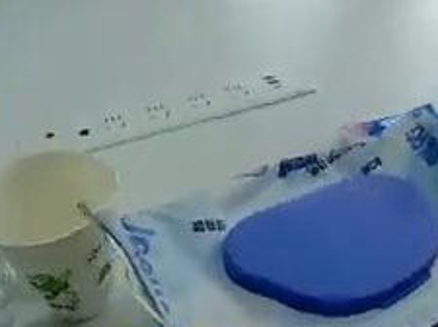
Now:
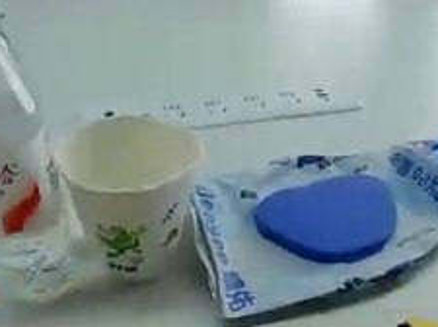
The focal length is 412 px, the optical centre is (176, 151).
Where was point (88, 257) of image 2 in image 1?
[29, 300]
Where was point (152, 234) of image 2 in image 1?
[82, 275]
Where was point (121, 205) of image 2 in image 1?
[41, 254]
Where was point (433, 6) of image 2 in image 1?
out of view
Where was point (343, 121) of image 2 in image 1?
[294, 110]
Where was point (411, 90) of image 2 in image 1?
[370, 65]
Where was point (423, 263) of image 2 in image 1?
hidden
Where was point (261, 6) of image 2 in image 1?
out of view
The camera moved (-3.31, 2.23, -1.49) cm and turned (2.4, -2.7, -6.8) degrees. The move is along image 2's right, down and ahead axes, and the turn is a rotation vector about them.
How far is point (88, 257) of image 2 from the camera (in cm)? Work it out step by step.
Same point in image 1: (29, 300)
Lens distortion: too large to triangulate
Estimated depth ≈ 25.1 cm
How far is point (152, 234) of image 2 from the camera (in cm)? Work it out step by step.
Same point in image 1: (82, 275)
Lens distortion: too large to triangulate
Estimated depth ≈ 21.0 cm
